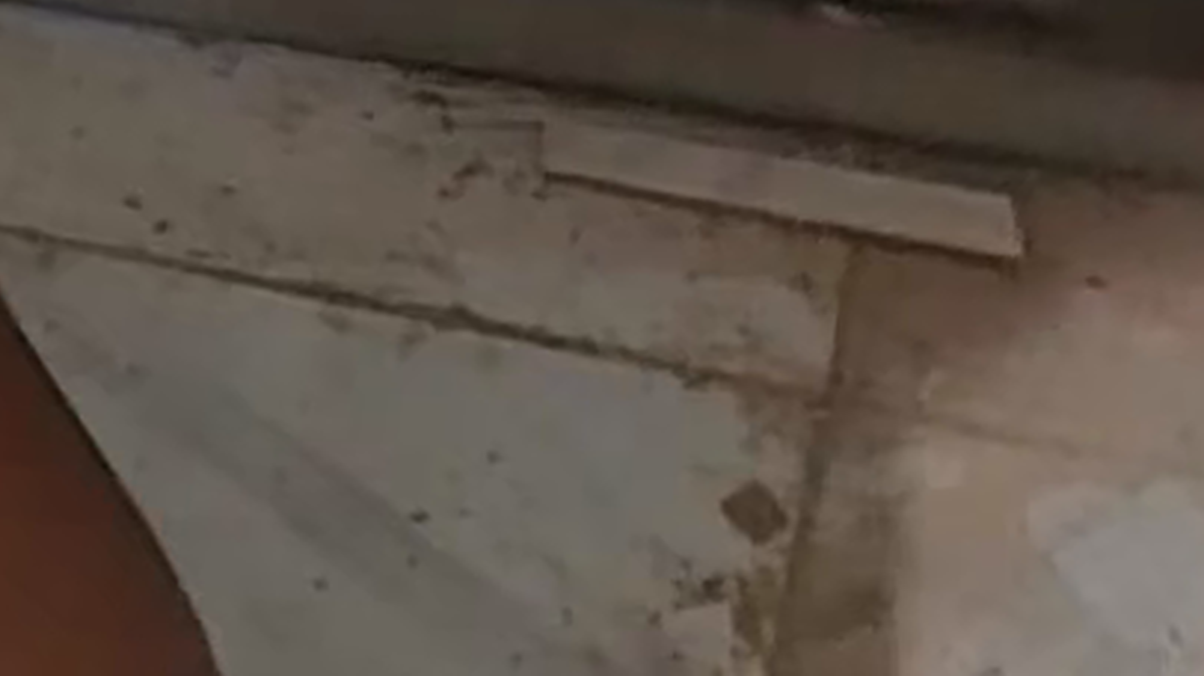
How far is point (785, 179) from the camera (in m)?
0.65
